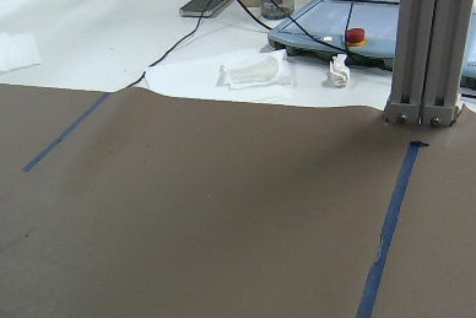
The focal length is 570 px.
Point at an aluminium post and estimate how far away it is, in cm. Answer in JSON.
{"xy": [431, 34], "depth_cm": 52.3}
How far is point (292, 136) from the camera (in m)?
0.618
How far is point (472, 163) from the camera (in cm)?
52.9
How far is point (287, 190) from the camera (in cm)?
54.4
